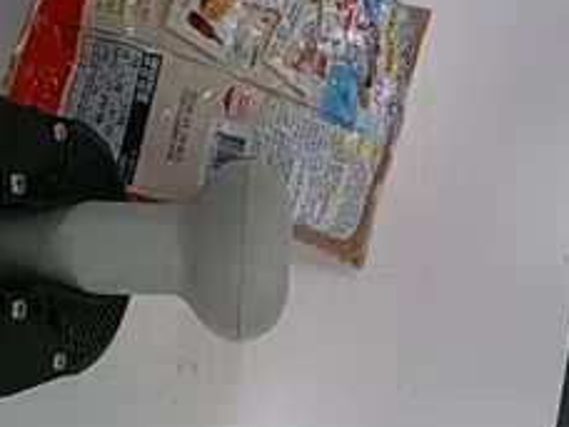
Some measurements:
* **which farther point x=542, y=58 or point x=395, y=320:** point x=542, y=58
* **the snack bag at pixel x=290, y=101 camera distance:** 0.282 m
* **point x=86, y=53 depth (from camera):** 0.241 m
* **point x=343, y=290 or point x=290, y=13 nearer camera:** point x=290, y=13
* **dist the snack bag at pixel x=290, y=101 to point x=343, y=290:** 0.136 m
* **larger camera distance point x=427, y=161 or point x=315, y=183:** point x=427, y=161
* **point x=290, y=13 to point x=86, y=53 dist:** 0.103 m
